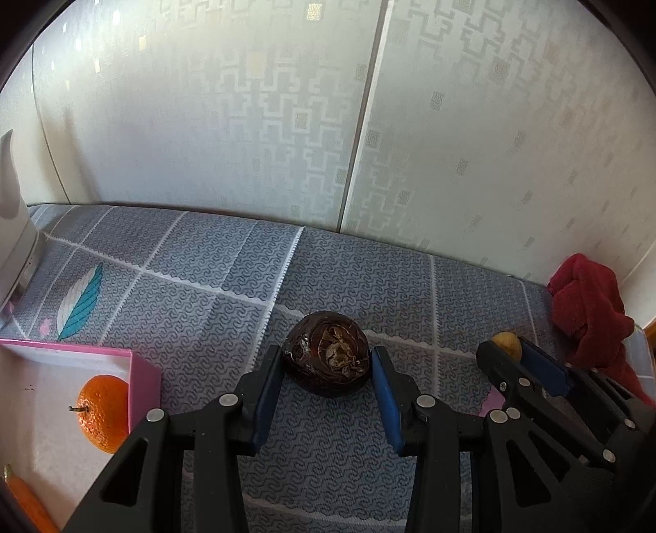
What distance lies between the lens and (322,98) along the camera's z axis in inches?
4.68

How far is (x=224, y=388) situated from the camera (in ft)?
0.368

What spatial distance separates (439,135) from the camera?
0.404 ft

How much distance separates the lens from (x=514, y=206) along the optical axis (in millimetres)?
144

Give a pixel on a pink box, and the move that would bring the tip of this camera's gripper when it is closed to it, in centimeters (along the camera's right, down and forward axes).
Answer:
(143, 376), offset (-8.4, 0.7, -4.2)

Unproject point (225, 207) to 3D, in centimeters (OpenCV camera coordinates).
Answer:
(-8.5, -6.6, 19.3)

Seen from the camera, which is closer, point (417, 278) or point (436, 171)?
point (436, 171)

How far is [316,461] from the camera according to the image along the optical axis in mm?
97

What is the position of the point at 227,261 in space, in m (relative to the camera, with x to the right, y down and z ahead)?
(-0.066, -0.016, 0.159)

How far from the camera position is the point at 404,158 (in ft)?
0.464

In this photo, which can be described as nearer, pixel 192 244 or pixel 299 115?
pixel 299 115

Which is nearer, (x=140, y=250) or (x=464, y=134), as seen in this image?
(x=464, y=134)

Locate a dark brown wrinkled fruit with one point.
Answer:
(328,358)

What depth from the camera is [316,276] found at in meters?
0.161

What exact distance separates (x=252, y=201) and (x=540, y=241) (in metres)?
0.249

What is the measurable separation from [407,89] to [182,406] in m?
0.210

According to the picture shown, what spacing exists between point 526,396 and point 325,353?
0.090m

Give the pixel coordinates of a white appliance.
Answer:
[14,242]

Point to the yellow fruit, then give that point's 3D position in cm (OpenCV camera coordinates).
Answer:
[507,343], at (11.3, 3.6, 12.5)

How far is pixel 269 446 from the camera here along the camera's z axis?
9.9 cm

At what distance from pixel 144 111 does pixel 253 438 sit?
224 millimetres
